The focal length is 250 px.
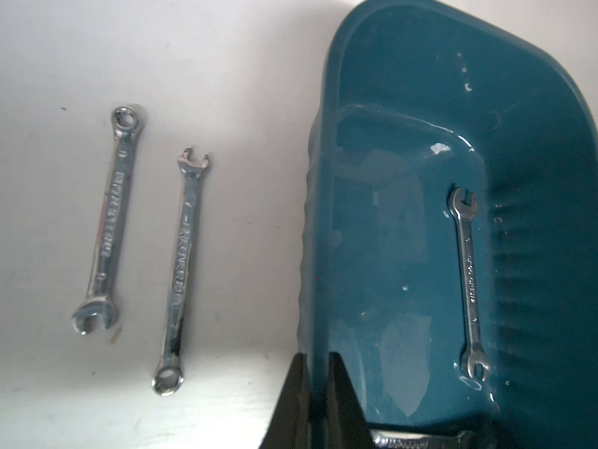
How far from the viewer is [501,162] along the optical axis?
0.162m

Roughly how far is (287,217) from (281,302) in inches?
1.75

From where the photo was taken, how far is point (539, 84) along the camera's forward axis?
12.9cm

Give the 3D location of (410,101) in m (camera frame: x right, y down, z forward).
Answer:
(0.072, -0.074, 0.155)

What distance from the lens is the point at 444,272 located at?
15.7 cm

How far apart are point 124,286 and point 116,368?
0.034m

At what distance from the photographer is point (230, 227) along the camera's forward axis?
0.449 ft

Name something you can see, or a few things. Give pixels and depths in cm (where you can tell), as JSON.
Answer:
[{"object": "thinner chrome combination wrench", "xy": [182, 272], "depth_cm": 12.8}, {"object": "slim chrome wrench", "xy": [468, 279], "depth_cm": 15.8}, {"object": "thicker chrome combination wrench", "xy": [110, 217], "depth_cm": 12.4}, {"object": "darker wrench", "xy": [410, 442]}]

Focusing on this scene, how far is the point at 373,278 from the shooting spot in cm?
14.5

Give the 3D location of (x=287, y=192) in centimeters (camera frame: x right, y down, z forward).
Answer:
(-0.6, -1.7, 14.6)

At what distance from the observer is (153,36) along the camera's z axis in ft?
0.450

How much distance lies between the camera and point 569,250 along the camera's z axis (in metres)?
0.127

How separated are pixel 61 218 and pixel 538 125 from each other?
0.841 ft

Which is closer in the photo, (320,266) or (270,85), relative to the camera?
(320,266)

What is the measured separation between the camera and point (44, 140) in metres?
0.122

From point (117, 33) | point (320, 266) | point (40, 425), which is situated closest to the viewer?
point (320, 266)

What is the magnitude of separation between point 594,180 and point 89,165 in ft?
0.832

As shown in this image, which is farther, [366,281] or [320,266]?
[366,281]
